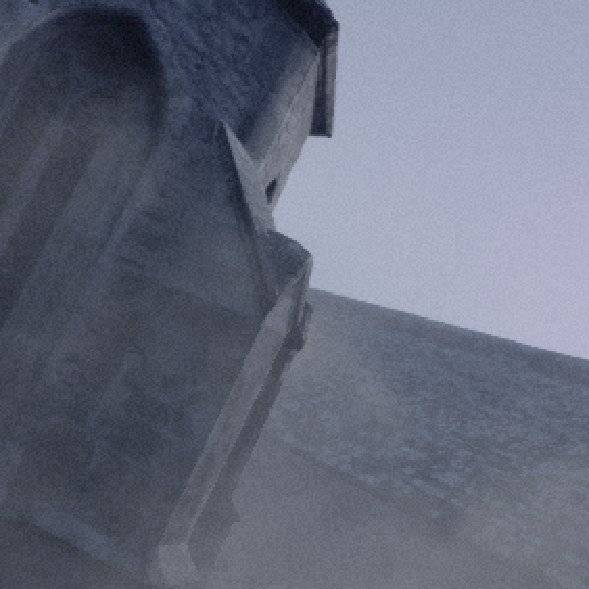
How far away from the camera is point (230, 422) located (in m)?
6.10

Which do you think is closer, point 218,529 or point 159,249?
point 159,249

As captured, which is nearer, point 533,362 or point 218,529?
point 218,529

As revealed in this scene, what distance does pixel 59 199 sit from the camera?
6372mm

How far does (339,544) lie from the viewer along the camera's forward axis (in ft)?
53.2

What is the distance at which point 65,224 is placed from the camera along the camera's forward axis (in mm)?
6324

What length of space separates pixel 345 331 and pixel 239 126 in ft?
66.4

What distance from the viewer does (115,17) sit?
6.03 m

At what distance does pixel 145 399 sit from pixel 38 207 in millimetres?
1820

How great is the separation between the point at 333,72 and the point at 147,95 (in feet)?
7.81

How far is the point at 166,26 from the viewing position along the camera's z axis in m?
6.20

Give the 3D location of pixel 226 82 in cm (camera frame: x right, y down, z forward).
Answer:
(-54, -188, 665)

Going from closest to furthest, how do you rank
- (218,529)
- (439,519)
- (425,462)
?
1. (218,529)
2. (439,519)
3. (425,462)

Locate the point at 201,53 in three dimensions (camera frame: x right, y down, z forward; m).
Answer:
(-0.73, -2.05, 6.44)

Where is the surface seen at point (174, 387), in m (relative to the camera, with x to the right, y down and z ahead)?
(-1.01, 0.85, 6.11)

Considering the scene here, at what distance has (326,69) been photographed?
7.82 metres

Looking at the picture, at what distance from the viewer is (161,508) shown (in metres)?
5.82

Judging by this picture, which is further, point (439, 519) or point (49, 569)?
point (439, 519)

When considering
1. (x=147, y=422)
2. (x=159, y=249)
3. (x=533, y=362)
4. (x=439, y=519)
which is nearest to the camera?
(x=147, y=422)

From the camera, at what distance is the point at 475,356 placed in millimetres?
22731

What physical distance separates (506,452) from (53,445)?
508 inches

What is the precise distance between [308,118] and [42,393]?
14.9 feet

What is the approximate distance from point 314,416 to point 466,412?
459cm
